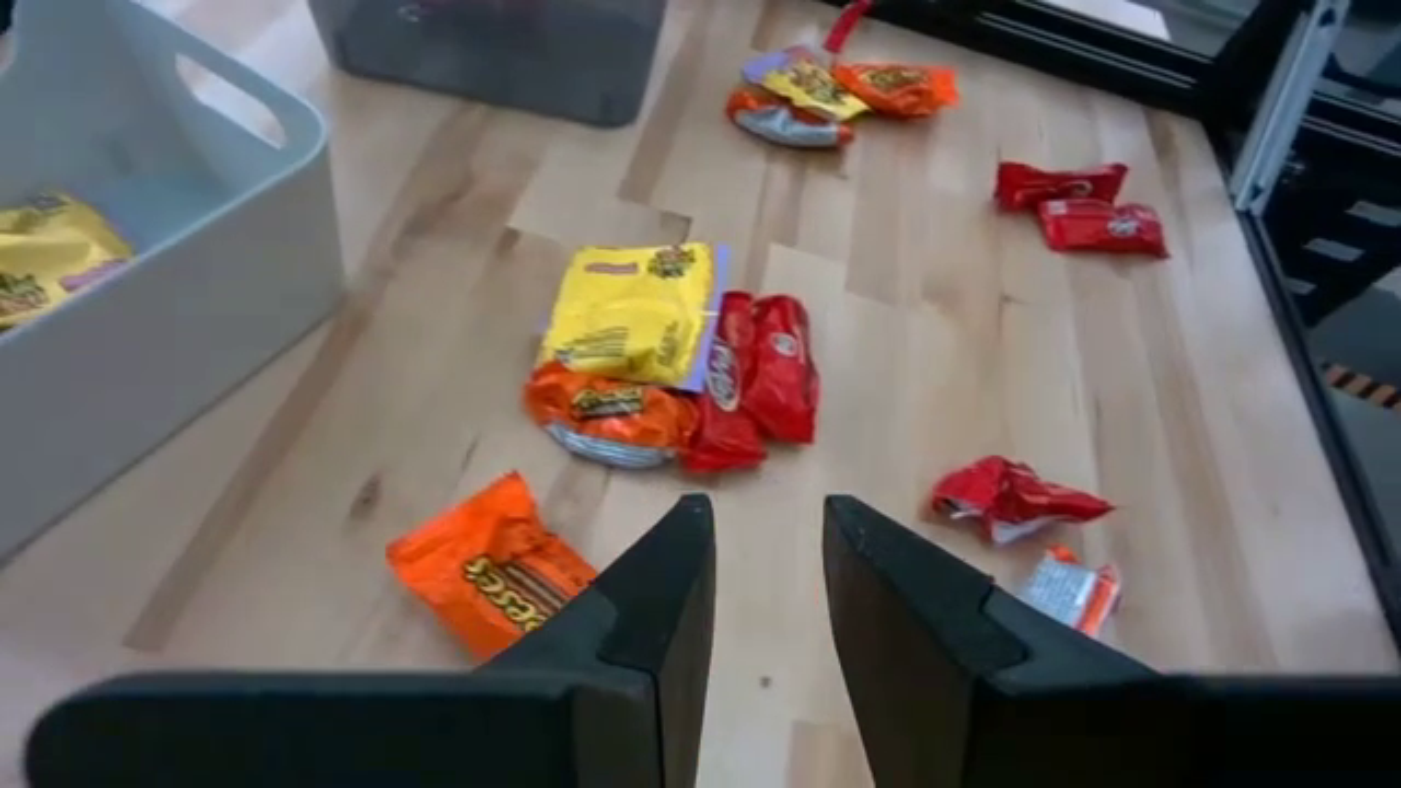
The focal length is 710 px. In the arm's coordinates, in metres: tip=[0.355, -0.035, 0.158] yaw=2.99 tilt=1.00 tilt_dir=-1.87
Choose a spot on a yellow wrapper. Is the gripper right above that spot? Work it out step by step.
Yellow wrapper: pixel (60, 248)
Going straight down, the gripper lands at: (632, 738)
Error right in the picture ≈ -0.233 m
Error up in the picture ≈ 0.157 m
Picture right, in the arm's axes = (cos(yaw), sin(yaw)) = (cos(2.99), sin(2.99)) = (-0.989, 0.151)
Picture up, in the arm's axes = (-sin(yaw), cos(yaw)) = (-0.151, -0.989)
Move = error right × picture right + error up × picture up = -0.233 × (-0.989, 0.151) + 0.157 × (-0.151, -0.989) = (0.207, -0.190) m
Target = tip + move = (0.355, -0.035) + (0.207, -0.190) = (0.562, -0.225) m
Distance to move = √(0.207² + (-0.190)²) = 0.281 m
Lined up (within 0.02 m)? 0.281 ≥ 0.02, so no
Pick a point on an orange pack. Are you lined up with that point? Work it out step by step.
Orange pack: pixel (484, 565)
Going straight down, the gripper lands at: (632, 738)
Error right in the picture ≈ -0.056 m
Error up in the picture ≈ 0.047 m
Picture right, in the arm's axes = (cos(yaw), sin(yaw)) = (cos(2.99), sin(2.99)) = (-0.989, 0.151)
Picture up, in the arm's axes = (-sin(yaw), cos(yaw)) = (-0.151, -0.989)
Move = error right × picture right + error up × picture up = -0.056 × (-0.989, 0.151) + 0.047 × (-0.151, -0.989) = (0.048, -0.055) m
Target = tip + move = (0.355, -0.035) + (0.048, -0.055) = (0.403, -0.090) m
Distance to move = √(0.048² + (-0.055)²) = 0.073 m
Lined up (within 0.02 m)? 0.073 ≥ 0.02, so no
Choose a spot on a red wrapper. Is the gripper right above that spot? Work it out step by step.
Red wrapper: pixel (994, 491)
Going straight down, the gripper lands at: (632, 738)
Error right in the picture ≈ 0.140 m
Error up in the picture ≈ 0.093 m
Picture right, in the arm's axes = (cos(yaw), sin(yaw)) = (cos(2.99), sin(2.99)) = (-0.989, 0.151)
Picture up, in the arm's axes = (-sin(yaw), cos(yaw)) = (-0.151, -0.989)
Move = error right × picture right + error up × picture up = 0.140 × (-0.989, 0.151) + 0.093 × (-0.151, -0.989) = (-0.153, -0.071) m
Target = tip + move = (0.355, -0.035) + (-0.153, -0.071) = (0.202, -0.106) m
Distance to move = √((-0.153)² + (-0.071)²) = 0.169 m
Lined up (within 0.02 m)? 0.169 ≥ 0.02, so no
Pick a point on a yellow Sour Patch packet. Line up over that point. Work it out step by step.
Yellow Sour Patch packet: pixel (624, 331)
Going straight down, the gripper lands at: (632, 738)
Error right in the picture ≈ -0.017 m
Error up in the picture ≈ 0.151 m
Picture right, in the arm's axes = (cos(yaw), sin(yaw)) = (cos(2.99), sin(2.99)) = (-0.989, 0.151)
Picture up, in the arm's axes = (-sin(yaw), cos(yaw)) = (-0.151, -0.989)
Move = error right × picture right + error up × picture up = -0.017 × (-0.989, 0.151) + 0.151 × (-0.151, -0.989) = (-0.006, -0.152) m
Target = tip + move = (0.355, -0.035) + (-0.006, -0.152) = (0.349, -0.187) m
Distance to move = √((-0.006)² + (-0.152)²) = 0.152 m
Lined up before moving (within 0.02 m)? 0.152 ≥ 0.02, so no
